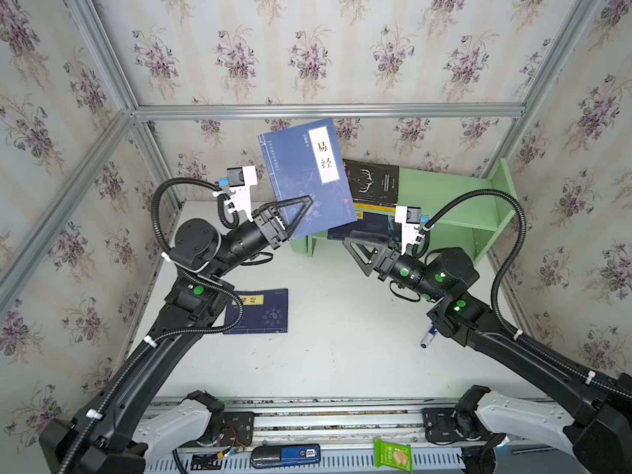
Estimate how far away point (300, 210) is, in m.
0.550
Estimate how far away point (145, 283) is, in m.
1.051
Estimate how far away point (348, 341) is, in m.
0.889
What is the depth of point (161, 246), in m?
0.434
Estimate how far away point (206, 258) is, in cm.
45.3
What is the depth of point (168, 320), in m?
0.461
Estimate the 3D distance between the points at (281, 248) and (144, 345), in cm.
67.7
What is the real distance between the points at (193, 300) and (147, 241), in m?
0.723
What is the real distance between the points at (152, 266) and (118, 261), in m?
0.177
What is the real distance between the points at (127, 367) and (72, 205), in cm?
46.8
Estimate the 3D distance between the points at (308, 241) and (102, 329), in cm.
61.2
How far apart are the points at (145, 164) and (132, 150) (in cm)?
7.0
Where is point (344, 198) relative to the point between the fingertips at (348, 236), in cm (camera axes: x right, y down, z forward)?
-1.3, -6.6, -6.1
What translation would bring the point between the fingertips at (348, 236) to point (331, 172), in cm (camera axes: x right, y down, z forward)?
-3.6, -11.1, -7.1
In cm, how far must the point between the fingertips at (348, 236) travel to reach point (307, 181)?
14.5
